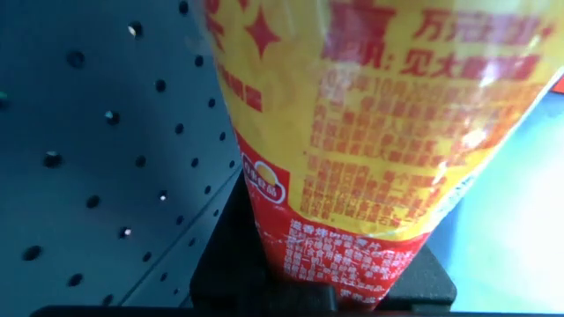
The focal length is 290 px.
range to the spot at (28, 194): 0.09 metres.
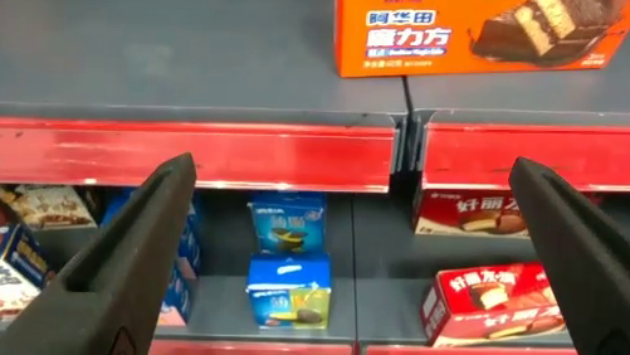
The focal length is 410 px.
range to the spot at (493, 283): 0.50 metres.
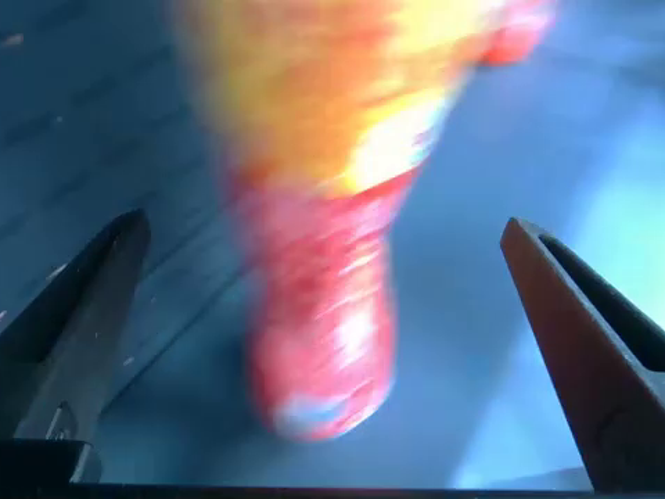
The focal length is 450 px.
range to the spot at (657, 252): 0.31 metres.
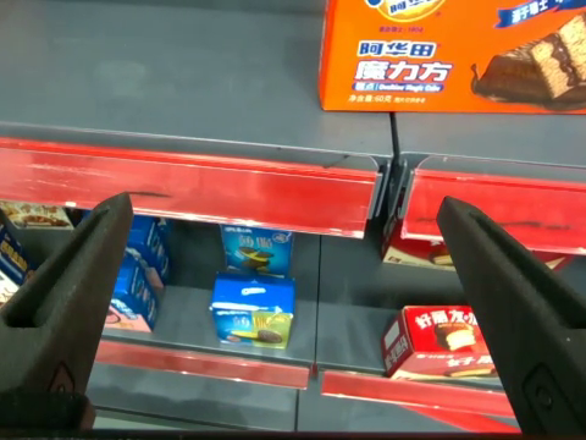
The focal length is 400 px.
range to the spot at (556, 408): 0.08 metres.
